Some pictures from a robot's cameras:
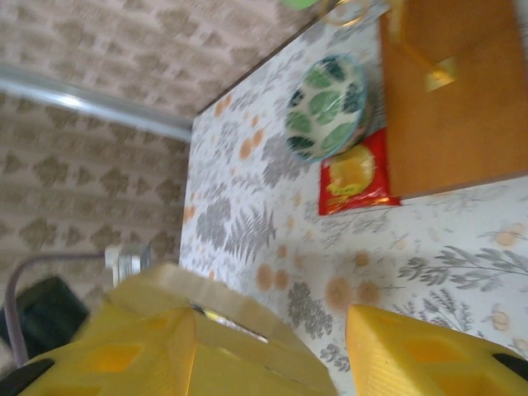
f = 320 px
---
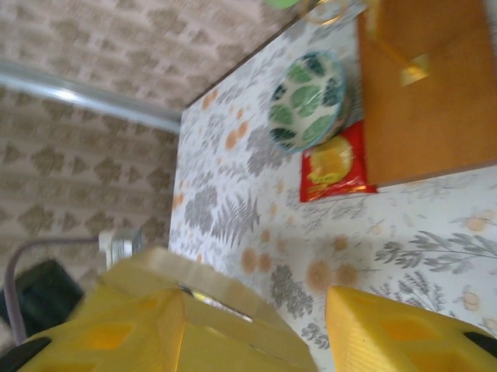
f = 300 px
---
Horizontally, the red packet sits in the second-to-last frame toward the right.
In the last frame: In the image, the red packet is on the right.
